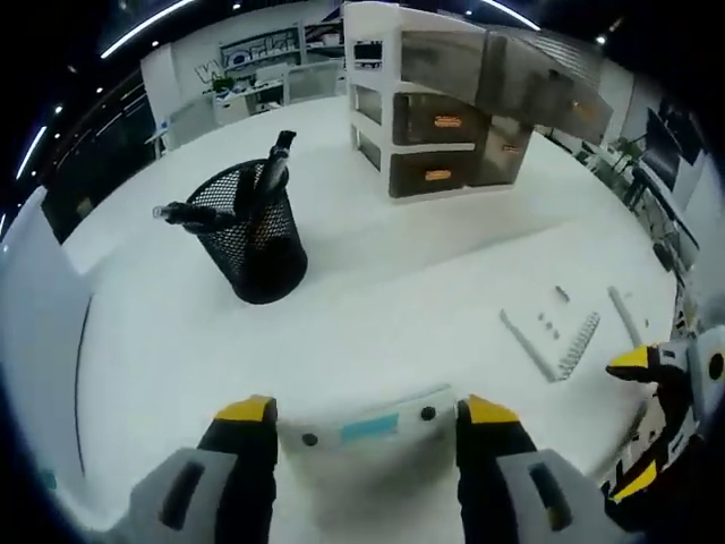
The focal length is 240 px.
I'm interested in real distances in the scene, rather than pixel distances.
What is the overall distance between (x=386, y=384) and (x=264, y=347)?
10.1 cm

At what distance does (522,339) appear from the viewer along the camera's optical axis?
0.557ft

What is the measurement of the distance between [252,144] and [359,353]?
532 mm

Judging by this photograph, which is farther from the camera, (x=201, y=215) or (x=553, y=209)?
(x=553, y=209)

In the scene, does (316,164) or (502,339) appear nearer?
(502,339)

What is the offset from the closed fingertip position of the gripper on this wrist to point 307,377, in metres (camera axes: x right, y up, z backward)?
(-0.041, -0.016, -0.040)

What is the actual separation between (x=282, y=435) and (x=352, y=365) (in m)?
0.076

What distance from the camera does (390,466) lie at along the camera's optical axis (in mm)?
127

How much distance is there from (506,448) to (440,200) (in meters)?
0.281

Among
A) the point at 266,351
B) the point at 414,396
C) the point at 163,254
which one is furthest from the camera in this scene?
the point at 163,254

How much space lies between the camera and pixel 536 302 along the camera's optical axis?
0.183 metres

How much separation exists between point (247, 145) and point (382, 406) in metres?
0.582

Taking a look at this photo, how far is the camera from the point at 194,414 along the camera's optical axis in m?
0.141

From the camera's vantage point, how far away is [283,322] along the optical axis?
190mm

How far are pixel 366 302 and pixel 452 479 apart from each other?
0.158m

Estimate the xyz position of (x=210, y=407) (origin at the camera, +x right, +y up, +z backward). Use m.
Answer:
(-0.128, -0.097, -0.146)

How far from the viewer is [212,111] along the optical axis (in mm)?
1228

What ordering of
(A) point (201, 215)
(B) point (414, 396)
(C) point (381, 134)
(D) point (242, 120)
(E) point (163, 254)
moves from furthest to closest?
(D) point (242, 120)
(E) point (163, 254)
(C) point (381, 134)
(B) point (414, 396)
(A) point (201, 215)

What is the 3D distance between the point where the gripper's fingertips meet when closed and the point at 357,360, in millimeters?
48

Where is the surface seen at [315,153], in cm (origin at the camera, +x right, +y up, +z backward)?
(-9.0, 23.6, -36.6)

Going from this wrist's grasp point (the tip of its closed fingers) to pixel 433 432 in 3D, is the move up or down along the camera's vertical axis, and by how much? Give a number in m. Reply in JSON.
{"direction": "down", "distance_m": 0.049}

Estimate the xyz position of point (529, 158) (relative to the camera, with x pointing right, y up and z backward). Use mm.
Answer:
(378, 302, -398)

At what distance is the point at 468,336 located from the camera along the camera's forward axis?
180 millimetres

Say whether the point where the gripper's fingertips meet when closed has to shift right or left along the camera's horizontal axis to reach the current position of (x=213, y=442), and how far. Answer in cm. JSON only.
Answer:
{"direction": "left", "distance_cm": 4.8}

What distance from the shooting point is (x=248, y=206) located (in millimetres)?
127

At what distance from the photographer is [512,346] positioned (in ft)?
0.562

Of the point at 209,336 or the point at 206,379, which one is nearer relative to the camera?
the point at 206,379
